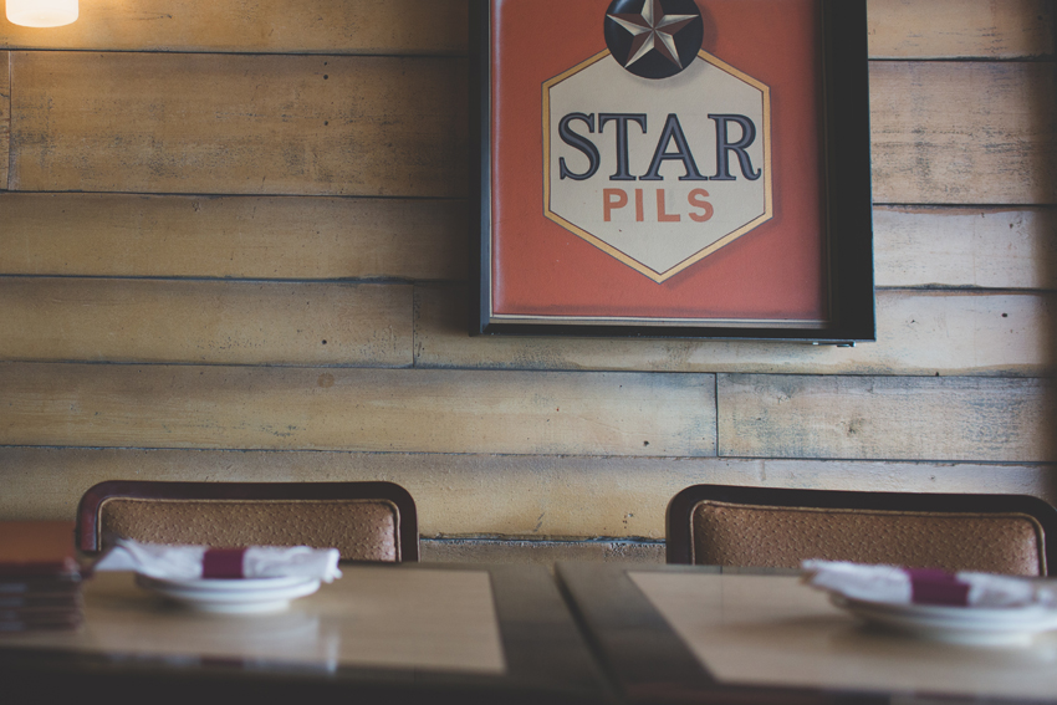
End to end, the brown chair cushion at (866,537) spans about 418 millimetres.
Comparing how far the folded napkin on plate at (221,561) and the chair at (254,515) are from the camera, the nearer is the folded napkin on plate.
The bigger of the two, the folded napkin on plate at (221,561) or the white plate at (233,592), is the folded napkin on plate.
When the brown chair cushion at (866,537) and the white plate at (233,592) are compared by distance to the camera, the closer is the white plate.
